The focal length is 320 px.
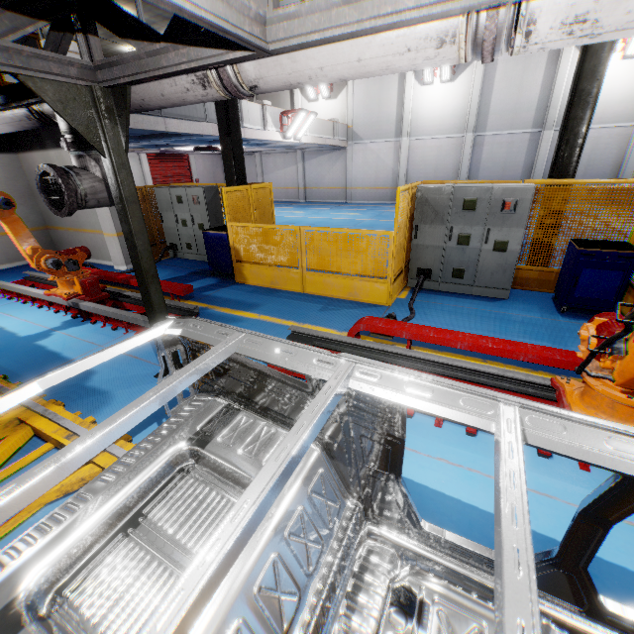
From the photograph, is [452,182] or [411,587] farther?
[452,182]

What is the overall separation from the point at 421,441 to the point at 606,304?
4832 millimetres

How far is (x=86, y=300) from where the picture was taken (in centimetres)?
625

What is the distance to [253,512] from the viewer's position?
812mm

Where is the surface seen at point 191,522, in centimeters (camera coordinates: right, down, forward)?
(-67, 109, 169)

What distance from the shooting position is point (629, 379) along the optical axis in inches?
94.1

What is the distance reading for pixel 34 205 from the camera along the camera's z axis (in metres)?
10.4

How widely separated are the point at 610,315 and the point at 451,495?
2.31 metres

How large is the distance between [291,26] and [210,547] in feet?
9.56

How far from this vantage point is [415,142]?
821 inches

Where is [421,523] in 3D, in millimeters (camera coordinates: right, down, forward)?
(646, 1278, 1961)

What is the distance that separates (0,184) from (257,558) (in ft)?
43.9

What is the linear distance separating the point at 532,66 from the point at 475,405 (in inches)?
933

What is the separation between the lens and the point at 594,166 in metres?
17.5

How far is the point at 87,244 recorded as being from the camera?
10141 millimetres

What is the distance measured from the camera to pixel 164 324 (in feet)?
6.38

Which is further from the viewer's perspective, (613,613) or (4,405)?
(613,613)

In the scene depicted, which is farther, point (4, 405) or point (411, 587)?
point (411, 587)

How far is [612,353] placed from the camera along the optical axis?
236cm

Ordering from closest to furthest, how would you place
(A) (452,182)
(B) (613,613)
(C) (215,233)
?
(B) (613,613) → (A) (452,182) → (C) (215,233)

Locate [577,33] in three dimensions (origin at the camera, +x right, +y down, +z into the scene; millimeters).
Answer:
(1444, -1576, 1761)

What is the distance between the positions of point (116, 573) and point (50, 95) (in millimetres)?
3701

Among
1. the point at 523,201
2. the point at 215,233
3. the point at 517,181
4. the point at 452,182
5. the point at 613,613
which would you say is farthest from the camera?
the point at 215,233
